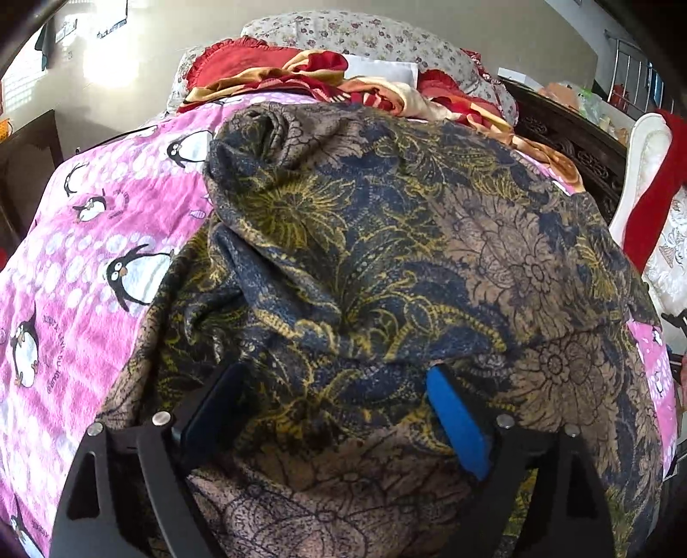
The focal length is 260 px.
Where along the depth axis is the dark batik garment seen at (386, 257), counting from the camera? ~14.3 centimeters
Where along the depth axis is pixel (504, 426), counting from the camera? ~6.1 centimeters
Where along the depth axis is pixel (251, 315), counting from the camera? ~12.2 centimeters
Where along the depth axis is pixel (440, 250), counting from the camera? ~15.0 centimeters
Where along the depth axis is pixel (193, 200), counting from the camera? ~17.5 centimeters
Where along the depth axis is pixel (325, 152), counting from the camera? ~18.5 centimeters
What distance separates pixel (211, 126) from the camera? ~20.1 centimeters
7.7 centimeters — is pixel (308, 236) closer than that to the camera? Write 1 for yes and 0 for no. 0
